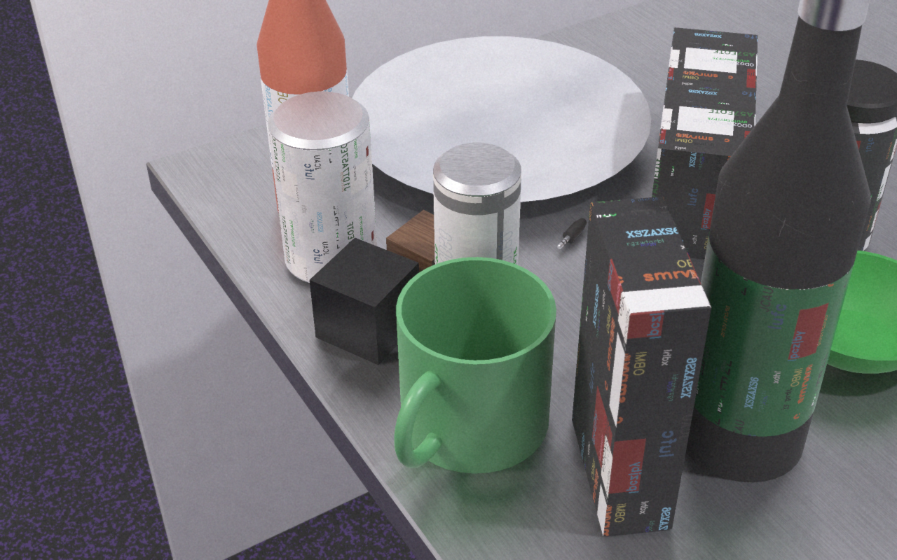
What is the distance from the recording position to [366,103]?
99.6 centimetres

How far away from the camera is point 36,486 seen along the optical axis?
1.771 meters

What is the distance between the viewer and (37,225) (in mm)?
2238

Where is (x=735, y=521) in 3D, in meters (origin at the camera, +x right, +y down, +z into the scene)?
(0.163, 0.137, 0.693)

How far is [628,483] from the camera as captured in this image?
2.155 ft

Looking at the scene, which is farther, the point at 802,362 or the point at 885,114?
the point at 885,114

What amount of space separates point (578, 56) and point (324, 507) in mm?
896

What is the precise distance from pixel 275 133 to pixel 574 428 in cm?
26.7

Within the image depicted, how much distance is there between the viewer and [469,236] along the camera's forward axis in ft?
2.404

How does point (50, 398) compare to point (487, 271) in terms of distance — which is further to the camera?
point (50, 398)

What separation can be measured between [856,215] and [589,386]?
175 millimetres

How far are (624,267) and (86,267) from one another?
170.7 centimetres

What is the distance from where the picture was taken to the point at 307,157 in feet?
2.546

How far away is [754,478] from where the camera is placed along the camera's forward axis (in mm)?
712

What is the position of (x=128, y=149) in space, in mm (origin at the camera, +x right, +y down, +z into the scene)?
(-321, -131, 1223)

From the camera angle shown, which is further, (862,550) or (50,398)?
(50,398)

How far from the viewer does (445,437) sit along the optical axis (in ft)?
2.316
